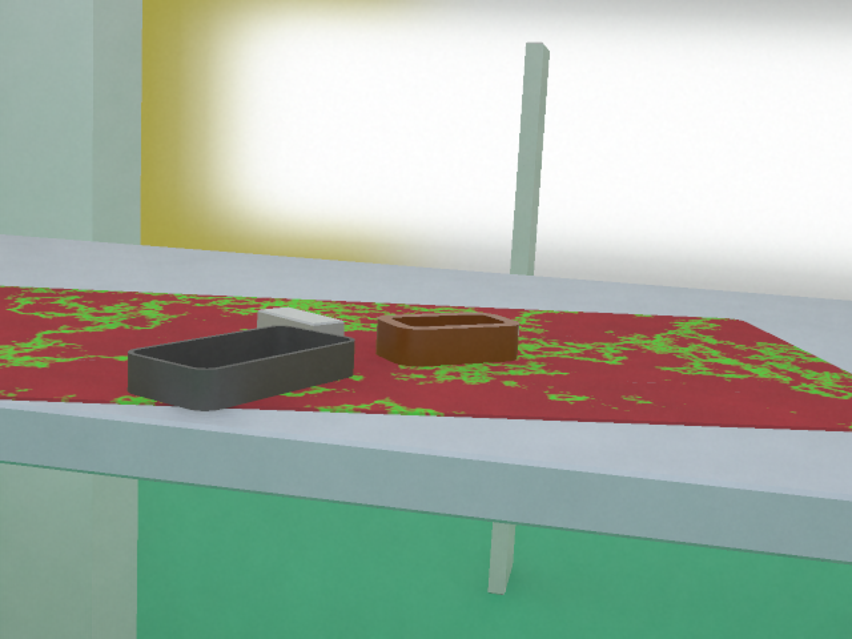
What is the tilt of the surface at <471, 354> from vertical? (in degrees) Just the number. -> 0
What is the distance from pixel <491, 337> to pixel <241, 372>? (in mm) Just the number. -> 172
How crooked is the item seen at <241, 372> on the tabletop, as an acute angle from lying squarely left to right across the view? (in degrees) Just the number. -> 56
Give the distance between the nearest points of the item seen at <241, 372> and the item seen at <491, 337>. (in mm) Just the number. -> 36
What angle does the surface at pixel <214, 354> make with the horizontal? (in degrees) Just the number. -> 90
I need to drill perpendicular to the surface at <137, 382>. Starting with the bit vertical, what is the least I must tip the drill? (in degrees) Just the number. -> 90
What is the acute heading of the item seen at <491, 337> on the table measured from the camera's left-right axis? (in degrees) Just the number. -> 28
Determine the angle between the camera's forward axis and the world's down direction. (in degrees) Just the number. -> 80
